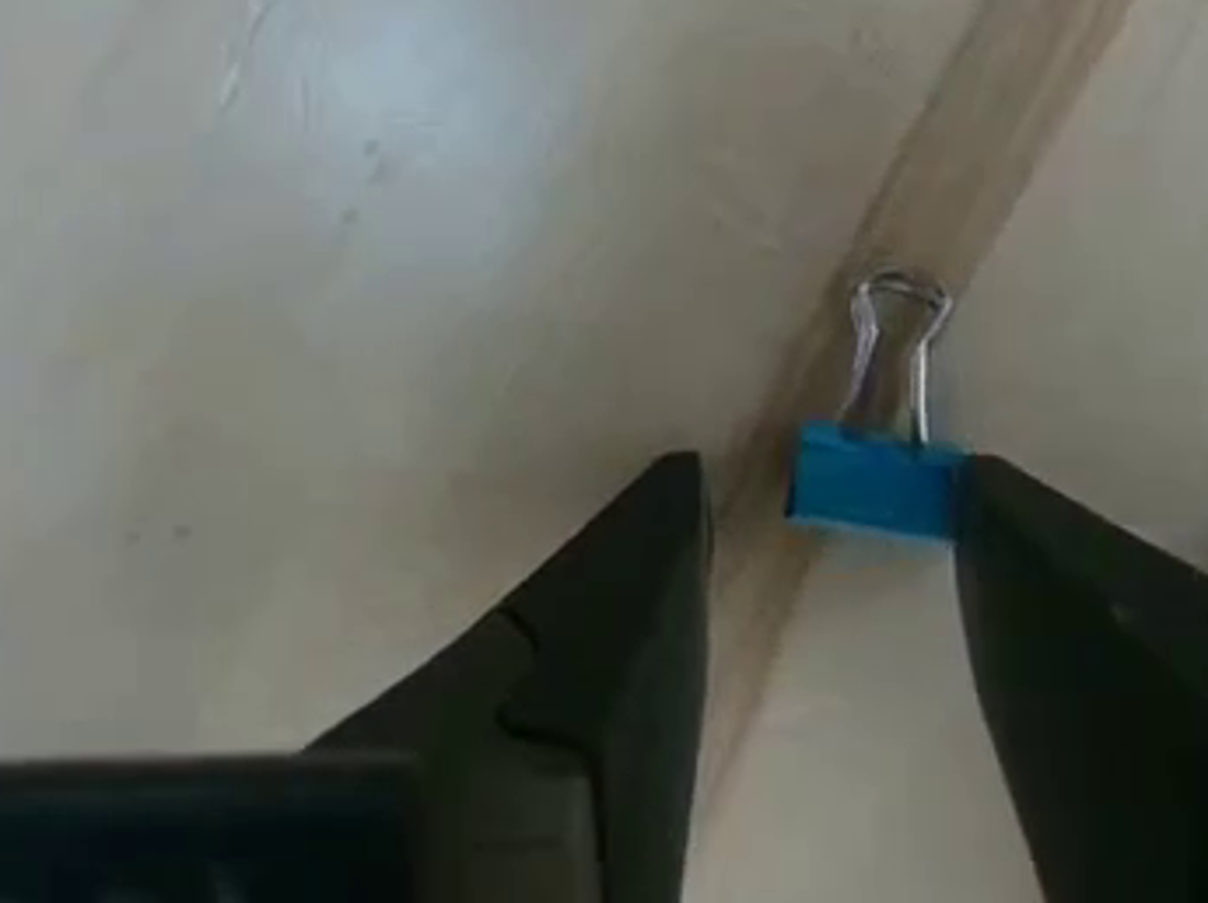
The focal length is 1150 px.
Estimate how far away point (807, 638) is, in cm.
11.1
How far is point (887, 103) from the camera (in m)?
0.106
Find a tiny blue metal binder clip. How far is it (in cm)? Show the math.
Location: (873, 484)
Endpoints: (867, 530), (910, 275)
Apparent size = sqrt((910 - 867)**2 + (530 - 275)**2) = 259 px
Real size ~ 2.4 cm
Distance = focal length * real size / apparent size = 1150 * 2.4 / 259 = 10.7 cm
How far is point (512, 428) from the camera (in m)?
0.107
